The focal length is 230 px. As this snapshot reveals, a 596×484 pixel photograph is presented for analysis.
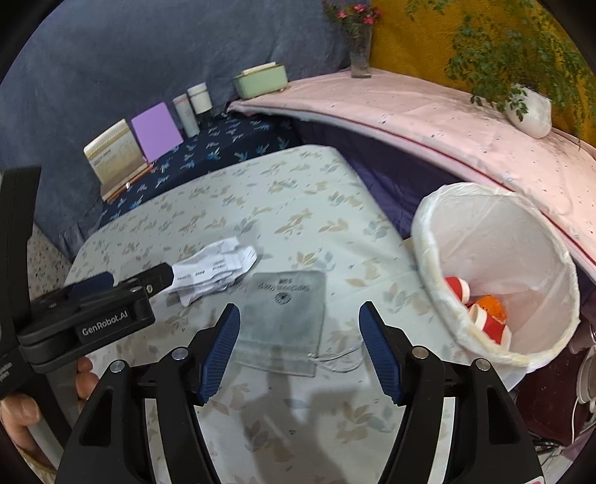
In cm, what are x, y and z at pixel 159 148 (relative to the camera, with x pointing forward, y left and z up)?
(70.4, 53.8, 39.0)

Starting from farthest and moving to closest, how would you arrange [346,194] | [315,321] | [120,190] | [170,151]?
[170,151], [120,190], [346,194], [315,321]

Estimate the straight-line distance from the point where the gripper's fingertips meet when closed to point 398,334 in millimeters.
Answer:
59

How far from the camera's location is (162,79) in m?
0.595

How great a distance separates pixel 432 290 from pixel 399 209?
53.5 cm

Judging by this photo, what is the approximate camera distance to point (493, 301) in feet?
0.975

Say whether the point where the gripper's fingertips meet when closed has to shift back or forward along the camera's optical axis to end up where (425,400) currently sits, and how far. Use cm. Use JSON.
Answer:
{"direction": "back", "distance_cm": 7.9}

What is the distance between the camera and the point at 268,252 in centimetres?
25.1

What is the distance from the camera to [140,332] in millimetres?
209

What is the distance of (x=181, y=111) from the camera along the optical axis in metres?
0.706

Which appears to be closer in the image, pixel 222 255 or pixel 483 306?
pixel 222 255

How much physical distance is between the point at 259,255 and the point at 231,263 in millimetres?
32

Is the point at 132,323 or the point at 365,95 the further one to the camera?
the point at 365,95

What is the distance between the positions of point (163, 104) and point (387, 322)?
102.7 centimetres

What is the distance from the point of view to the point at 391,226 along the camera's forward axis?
252 mm

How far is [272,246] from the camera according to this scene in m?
0.257

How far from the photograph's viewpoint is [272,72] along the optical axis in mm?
663

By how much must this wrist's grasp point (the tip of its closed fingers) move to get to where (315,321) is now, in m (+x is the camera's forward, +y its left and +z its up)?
(0.055, -0.012, -0.022)

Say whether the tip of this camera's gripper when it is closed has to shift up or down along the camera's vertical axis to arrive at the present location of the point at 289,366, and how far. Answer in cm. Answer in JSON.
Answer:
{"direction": "down", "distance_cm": 5.3}

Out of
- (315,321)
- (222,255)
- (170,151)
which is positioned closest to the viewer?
(315,321)

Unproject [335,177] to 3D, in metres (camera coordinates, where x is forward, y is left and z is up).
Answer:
(0.326, -0.053, 0.108)

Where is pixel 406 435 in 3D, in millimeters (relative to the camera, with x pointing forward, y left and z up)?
(40, -27, -47)

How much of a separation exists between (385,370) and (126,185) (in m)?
0.859

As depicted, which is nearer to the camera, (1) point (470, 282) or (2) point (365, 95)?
(1) point (470, 282)

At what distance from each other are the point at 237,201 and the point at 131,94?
0.814 m

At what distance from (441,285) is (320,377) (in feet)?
0.415

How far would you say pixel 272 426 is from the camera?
138mm
